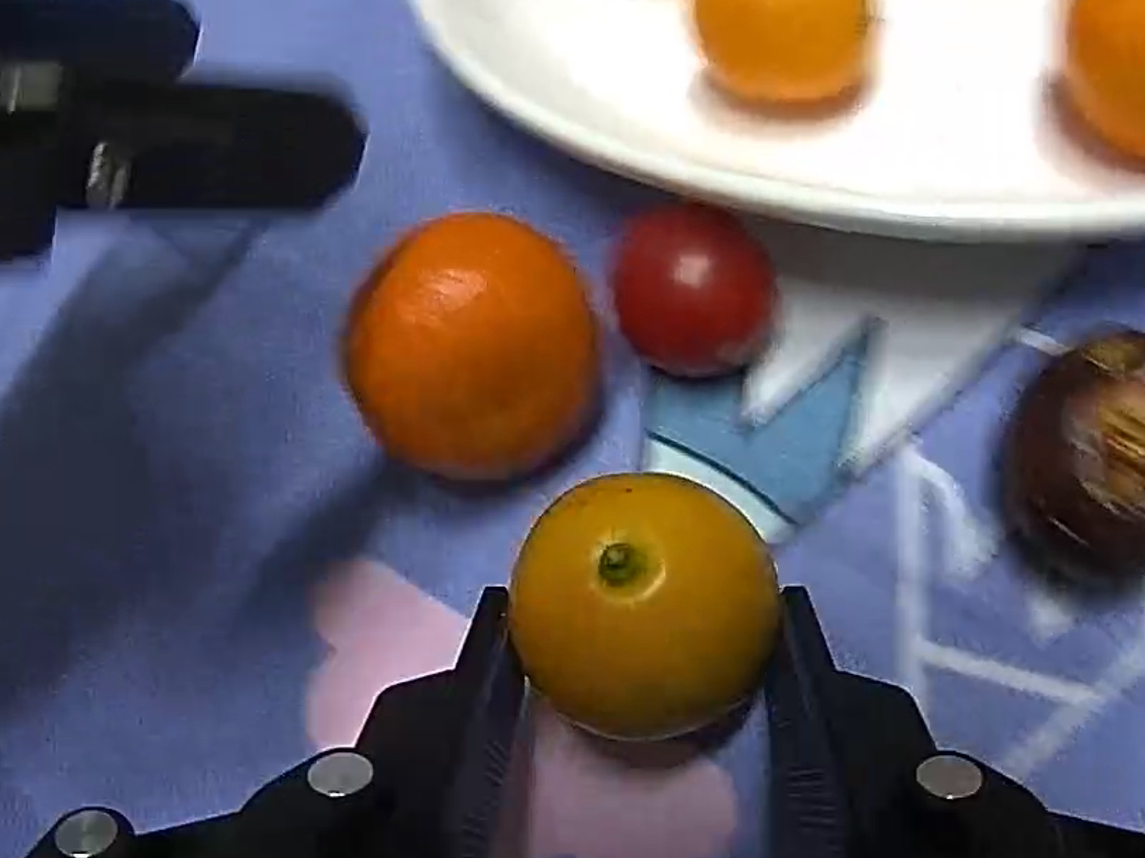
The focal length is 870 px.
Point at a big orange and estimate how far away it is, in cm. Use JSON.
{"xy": [473, 342], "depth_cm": 12.6}
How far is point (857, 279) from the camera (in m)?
0.157
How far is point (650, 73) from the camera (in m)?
0.181
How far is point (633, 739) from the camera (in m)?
0.106
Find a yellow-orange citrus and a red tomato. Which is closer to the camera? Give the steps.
Yellow-orange citrus: at (643, 602), depth ≈ 9.8 cm
Red tomato: at (694, 286), depth ≈ 13.8 cm
Depths: 9.8 < 13.8
Answer: yellow-orange citrus
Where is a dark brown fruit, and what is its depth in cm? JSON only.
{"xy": [1124, 456], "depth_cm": 11.2}
